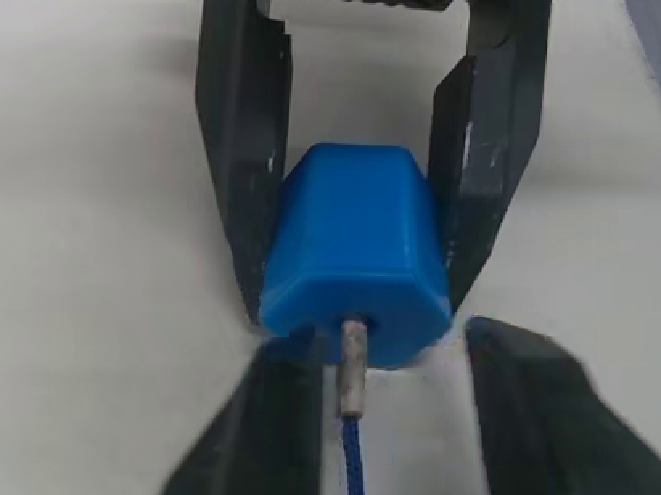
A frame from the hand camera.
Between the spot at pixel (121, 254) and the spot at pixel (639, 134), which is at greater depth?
spot at pixel (639, 134)

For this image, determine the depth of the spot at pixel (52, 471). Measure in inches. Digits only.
4.1

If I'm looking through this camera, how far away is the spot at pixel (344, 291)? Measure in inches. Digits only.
3.9

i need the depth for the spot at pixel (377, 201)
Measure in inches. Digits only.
4.2

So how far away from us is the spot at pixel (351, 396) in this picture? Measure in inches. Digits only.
4.0

